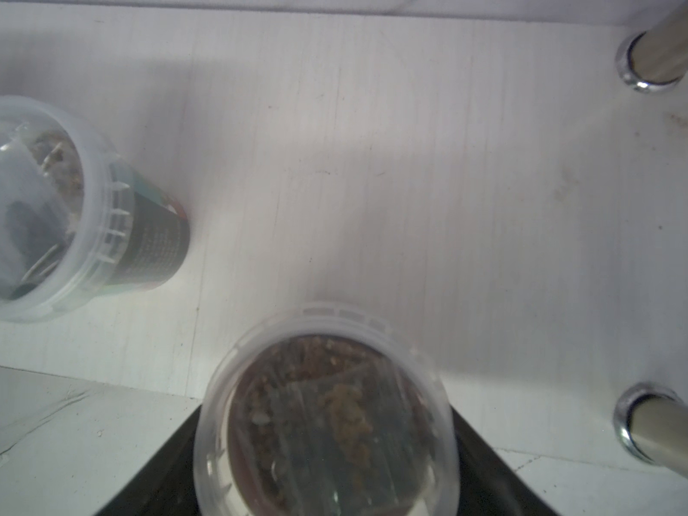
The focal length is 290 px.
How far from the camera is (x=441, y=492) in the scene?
7.3cm

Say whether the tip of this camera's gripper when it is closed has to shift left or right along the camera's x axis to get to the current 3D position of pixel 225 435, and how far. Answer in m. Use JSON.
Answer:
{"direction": "left", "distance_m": 0.023}

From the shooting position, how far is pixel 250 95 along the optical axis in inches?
6.03

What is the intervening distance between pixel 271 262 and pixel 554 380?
0.470 feet

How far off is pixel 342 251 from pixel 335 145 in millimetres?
52

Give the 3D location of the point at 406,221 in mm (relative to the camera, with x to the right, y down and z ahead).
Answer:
(30, -17, 148)

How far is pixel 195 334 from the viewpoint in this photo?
0.143 m

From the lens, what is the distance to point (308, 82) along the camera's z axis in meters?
0.154

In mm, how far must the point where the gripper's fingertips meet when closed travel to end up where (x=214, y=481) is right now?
35

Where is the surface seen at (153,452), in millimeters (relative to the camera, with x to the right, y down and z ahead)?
(-136, 129, 198)

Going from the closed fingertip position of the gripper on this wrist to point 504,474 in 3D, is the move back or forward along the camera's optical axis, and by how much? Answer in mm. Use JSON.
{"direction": "back", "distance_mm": 29}

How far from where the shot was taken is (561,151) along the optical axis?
0.499 feet

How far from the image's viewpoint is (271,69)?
154 mm

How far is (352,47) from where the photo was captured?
0.511 feet

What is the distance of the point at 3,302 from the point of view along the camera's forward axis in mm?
80

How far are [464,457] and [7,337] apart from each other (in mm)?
220

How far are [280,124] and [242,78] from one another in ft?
0.109

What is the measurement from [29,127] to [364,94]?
0.139 m

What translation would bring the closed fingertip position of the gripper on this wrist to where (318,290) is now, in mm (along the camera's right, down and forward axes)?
(-6, -33, 49)

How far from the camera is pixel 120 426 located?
0.199 m

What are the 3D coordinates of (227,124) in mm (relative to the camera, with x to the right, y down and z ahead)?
(-64, -68, 152)

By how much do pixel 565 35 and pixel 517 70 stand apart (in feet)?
0.098
